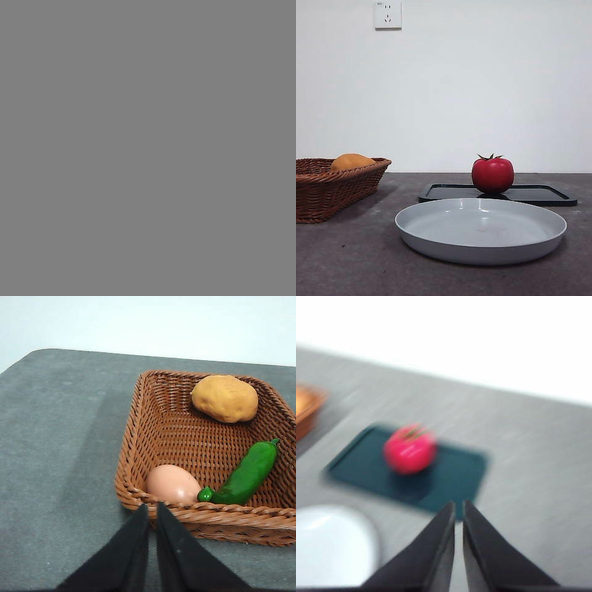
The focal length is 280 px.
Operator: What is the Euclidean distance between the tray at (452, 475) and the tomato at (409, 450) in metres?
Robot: ~0.09 m
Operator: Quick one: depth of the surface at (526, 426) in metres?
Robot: 0.61 m, roughly.
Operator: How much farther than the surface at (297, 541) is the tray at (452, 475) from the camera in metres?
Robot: The tray at (452, 475) is 0.10 m farther back.
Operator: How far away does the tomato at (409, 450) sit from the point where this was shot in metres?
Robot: Approximately 0.46 m.
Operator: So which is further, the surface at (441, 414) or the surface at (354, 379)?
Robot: I think the surface at (354, 379).
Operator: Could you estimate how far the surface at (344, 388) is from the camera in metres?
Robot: I'd say 0.70 m.
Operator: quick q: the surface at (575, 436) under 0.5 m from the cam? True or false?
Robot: False
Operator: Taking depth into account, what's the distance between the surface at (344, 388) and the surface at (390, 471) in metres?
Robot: Around 0.31 m.
